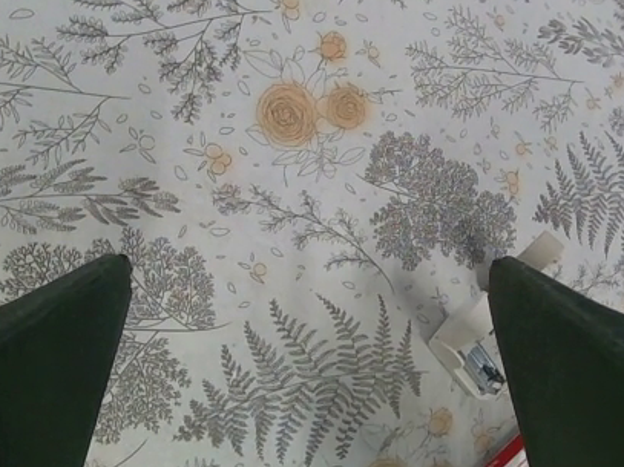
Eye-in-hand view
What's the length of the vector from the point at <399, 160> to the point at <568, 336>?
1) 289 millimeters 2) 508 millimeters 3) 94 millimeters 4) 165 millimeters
1
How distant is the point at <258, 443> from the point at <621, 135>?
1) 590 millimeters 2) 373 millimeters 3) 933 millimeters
2
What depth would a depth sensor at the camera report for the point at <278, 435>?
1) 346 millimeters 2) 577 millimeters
1
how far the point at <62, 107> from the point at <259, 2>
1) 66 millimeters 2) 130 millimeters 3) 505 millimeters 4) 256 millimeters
2
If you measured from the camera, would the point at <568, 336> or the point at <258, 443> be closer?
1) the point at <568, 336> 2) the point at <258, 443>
1
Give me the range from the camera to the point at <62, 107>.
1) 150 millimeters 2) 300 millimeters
2
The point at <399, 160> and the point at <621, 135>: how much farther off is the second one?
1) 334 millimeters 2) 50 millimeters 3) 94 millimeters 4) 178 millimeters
3
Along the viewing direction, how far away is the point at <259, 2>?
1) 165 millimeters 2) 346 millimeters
2
